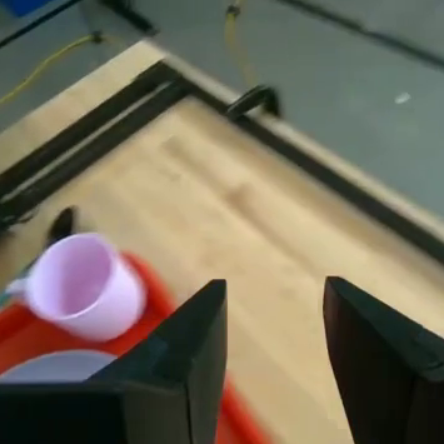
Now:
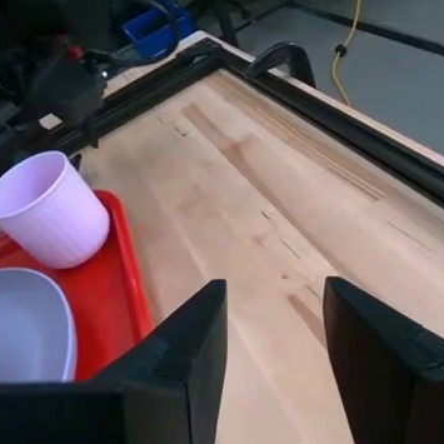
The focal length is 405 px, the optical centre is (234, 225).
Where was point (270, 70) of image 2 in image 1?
[249, 112]
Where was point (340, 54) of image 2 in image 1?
[234, 16]
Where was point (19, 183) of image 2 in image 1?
[51, 267]
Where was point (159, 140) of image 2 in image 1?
[149, 183]
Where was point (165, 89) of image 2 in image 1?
[136, 122]
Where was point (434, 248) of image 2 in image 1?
[430, 293]
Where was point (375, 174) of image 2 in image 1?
[371, 226]
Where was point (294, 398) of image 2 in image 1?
hidden
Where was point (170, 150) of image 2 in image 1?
[167, 196]
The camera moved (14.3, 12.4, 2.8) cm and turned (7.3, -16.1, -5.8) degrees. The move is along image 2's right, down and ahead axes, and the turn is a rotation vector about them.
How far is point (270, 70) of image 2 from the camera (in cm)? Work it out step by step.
Same point in image 1: (249, 112)
Lens distortion: small
Corrected for the turn = (249, 112) rotated by (-7.3, 16.1, 5.8) degrees = (375, 170)
Parallax in x = 375 - 270 = 105 px
Pixels from centre = 375 - 234 = 141 px
Depth = (focal length · move right - pixels from centre · move ahead) / parallax = (405 · 14.3 - 141 · 2.8) / 105 = (5791.5 - 394.8) / 105 = 5396.7 / 105 = 51.4 cm
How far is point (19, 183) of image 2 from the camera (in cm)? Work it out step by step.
Same point in image 1: (51, 267)
Lens distortion: small
Corrected for the turn = (51, 267) rotated by (-7.3, 16.1, 5.8) degrees = (168, 303)
Parallax in x = 168 - 19 = 149 px
Pixels from centre = 168 - 234 = -66 px
Depth = (focal length · move right - pixels from centre · move ahead) / parallax = (405 · 14.3 - (-66) · 2.8) / 149 = (5791.5 - (-184.8)) / 149 = 5976.3 / 149 = 40.1 cm
